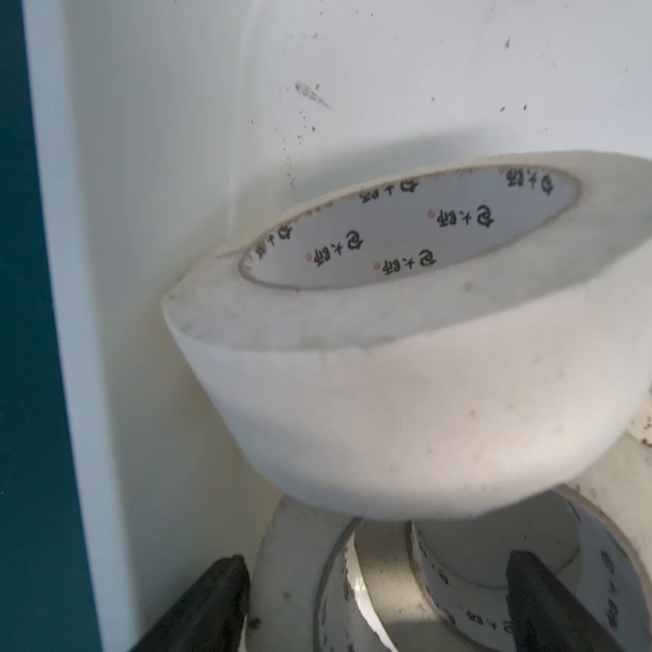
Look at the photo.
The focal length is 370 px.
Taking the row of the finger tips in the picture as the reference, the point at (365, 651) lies below it.
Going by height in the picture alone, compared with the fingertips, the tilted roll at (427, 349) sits higher.
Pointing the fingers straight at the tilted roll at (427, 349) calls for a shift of 6 millimetres to the right and 64 millimetres up.
